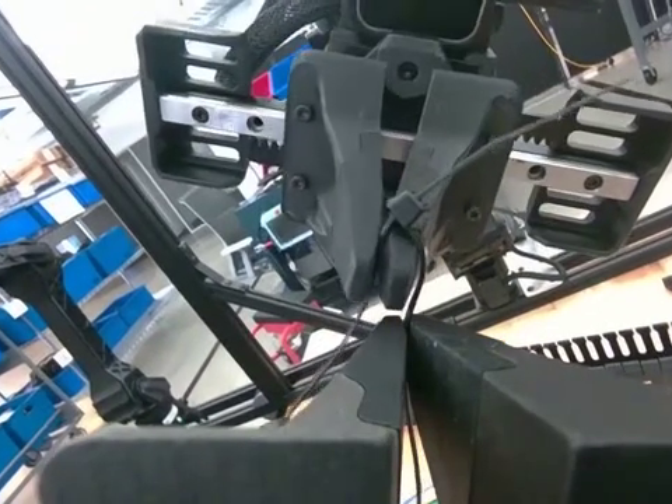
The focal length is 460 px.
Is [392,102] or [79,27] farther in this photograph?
[79,27]

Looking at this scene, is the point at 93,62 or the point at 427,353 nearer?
the point at 427,353

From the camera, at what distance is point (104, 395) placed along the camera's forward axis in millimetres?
733

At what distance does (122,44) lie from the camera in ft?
13.741

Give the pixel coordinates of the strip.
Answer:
(416, 290)

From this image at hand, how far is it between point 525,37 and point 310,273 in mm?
2993

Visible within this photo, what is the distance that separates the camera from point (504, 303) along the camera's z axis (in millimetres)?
586

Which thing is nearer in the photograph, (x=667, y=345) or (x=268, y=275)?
(x=667, y=345)

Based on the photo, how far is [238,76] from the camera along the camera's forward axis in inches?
6.56

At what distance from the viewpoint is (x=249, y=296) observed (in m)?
0.630

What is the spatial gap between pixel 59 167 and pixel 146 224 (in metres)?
4.041

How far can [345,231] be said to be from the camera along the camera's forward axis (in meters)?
0.112

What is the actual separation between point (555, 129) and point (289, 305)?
1.678ft

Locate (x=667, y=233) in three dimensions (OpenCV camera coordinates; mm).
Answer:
(403, -23, 527)

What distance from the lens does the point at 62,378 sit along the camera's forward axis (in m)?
3.342

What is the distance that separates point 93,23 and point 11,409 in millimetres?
3212

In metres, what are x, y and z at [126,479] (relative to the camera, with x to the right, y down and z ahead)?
(-0.015, 0.017, 0.034)

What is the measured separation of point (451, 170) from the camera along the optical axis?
11.9 centimetres
